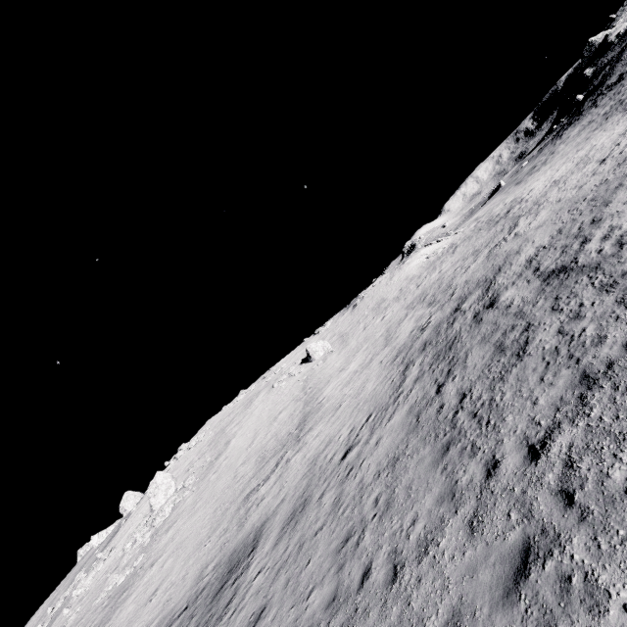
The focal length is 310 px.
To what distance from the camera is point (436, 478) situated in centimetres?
854

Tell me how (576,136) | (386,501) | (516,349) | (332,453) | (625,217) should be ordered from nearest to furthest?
(386,501) → (516,349) → (625,217) → (332,453) → (576,136)

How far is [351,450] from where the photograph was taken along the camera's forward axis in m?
15.0

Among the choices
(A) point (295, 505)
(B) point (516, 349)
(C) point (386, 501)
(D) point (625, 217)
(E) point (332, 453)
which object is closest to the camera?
(C) point (386, 501)

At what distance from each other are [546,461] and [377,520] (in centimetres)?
506

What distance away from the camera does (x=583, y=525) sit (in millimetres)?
4867

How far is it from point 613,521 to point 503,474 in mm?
2341

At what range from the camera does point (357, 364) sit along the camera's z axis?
28.3 meters

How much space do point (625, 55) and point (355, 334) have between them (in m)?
89.4

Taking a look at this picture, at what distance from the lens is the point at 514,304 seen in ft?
44.2

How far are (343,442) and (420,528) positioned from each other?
935 cm

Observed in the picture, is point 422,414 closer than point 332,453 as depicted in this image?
Yes

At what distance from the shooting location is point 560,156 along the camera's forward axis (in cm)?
4347

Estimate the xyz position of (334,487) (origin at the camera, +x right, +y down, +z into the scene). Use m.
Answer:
(0.89, 7.37, 13.29)

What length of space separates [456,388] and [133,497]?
58.6 metres

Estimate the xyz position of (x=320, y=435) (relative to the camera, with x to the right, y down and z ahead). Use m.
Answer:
(0.48, 8.05, 20.69)

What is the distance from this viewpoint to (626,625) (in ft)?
12.1

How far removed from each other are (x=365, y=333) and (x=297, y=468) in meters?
19.3

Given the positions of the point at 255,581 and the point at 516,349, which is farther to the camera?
the point at 255,581

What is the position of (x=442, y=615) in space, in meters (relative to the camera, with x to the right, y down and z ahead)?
(2.26, 5.31, 5.50)

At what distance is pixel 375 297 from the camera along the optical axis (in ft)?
158

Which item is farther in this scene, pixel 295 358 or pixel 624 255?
pixel 295 358

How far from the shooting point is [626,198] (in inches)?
519
